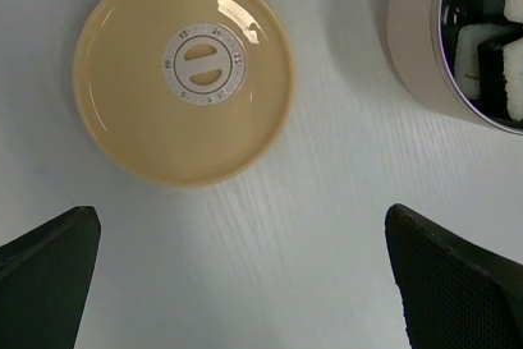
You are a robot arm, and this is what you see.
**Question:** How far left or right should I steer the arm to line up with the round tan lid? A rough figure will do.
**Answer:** Left: 27 millimeters.

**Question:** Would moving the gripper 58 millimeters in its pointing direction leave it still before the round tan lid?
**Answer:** Yep.

